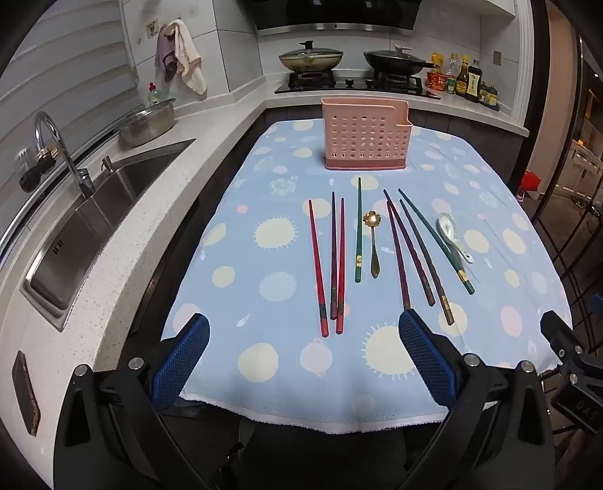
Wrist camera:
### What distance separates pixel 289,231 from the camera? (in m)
0.355 m

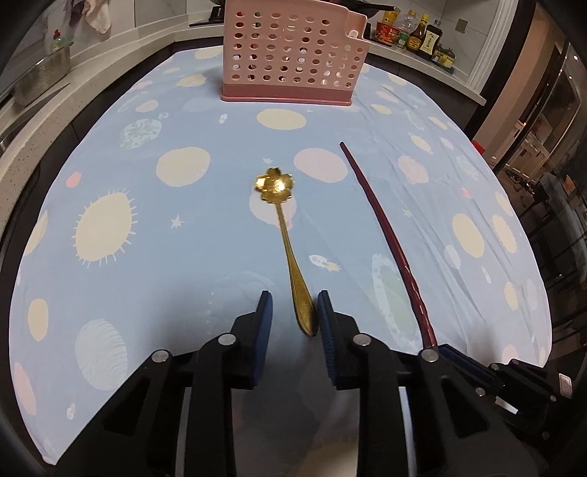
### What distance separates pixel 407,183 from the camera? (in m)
0.202 m

